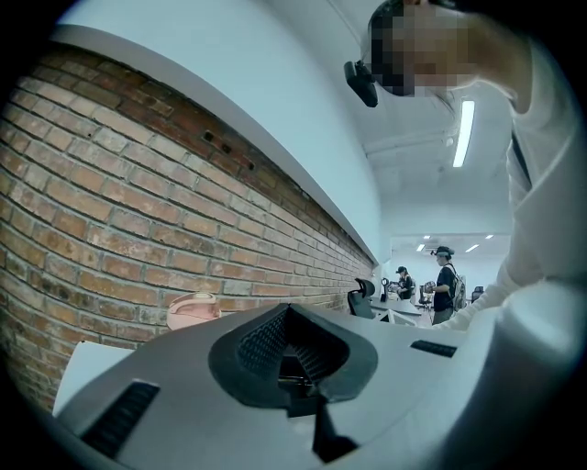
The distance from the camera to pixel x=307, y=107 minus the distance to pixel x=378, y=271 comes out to -2.01 m.
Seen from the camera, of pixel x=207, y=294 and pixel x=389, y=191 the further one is pixel x=389, y=191.
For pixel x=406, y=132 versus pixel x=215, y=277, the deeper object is pixel x=406, y=132.
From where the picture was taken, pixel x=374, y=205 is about 2.10 m away.
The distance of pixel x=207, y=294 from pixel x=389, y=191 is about 3.70 m.
